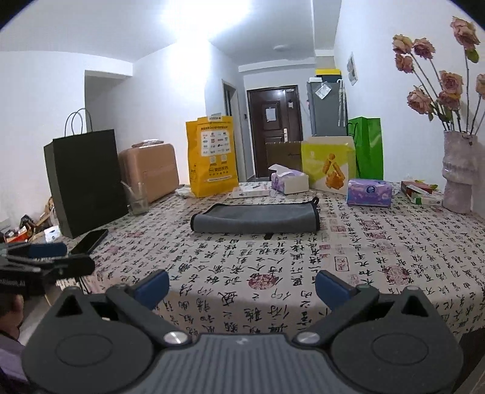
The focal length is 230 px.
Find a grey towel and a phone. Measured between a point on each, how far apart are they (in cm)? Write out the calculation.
Grey towel: at (241, 219), depth ≈ 50.9 cm
Phone: at (88, 244), depth ≈ 49.8 cm
Gap in the image plane ≈ 41.7 cm
Depth gap = 50.9 - 49.8 = 1.1 cm
Distance = √(gap in the image plane² + depth gap²) = √(41.7² + 1.1²) = 41.7 cm
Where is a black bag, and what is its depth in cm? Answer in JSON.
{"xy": [81, 163], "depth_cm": 57.2}
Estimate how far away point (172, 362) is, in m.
0.045
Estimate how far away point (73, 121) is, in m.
2.157
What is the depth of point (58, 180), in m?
0.501
